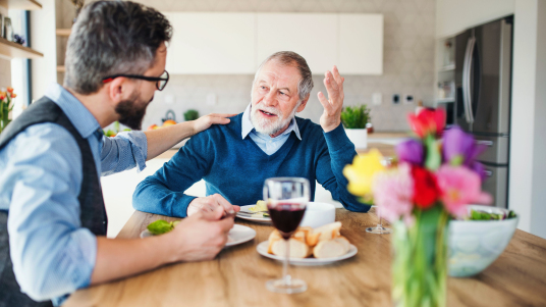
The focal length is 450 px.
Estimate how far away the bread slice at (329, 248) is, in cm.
94.8
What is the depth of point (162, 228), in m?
1.11
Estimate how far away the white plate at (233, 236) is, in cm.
111.6
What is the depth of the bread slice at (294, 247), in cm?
95.4
